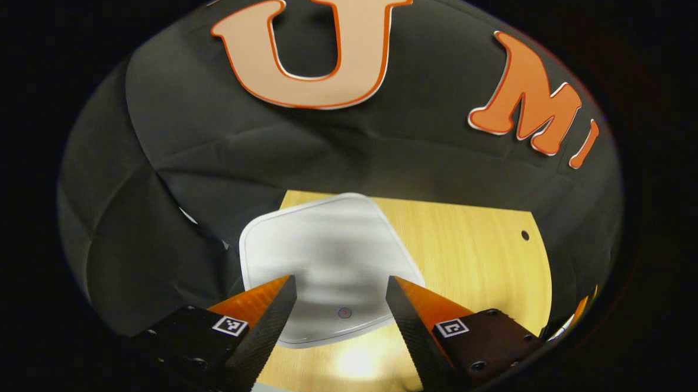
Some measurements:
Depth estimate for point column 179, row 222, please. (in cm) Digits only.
44.1
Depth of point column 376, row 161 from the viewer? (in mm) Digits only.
455
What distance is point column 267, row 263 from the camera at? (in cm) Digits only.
21.8
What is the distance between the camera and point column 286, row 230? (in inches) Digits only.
10.2
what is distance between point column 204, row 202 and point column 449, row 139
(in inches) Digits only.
29.4
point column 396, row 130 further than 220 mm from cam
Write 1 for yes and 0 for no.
1
